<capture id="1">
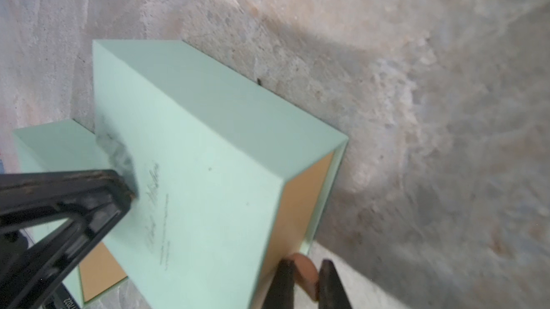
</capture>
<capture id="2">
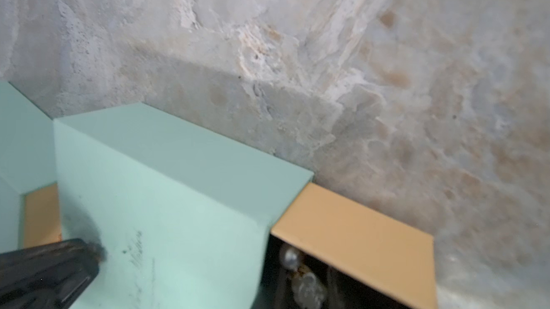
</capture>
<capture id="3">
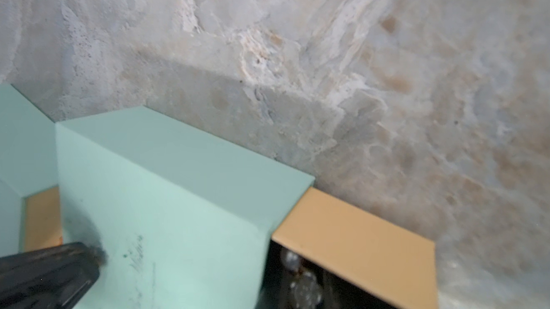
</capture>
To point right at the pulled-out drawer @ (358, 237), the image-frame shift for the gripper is up.
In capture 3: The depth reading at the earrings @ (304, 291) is 9 cm.
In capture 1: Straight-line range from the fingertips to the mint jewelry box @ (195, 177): 5 cm.
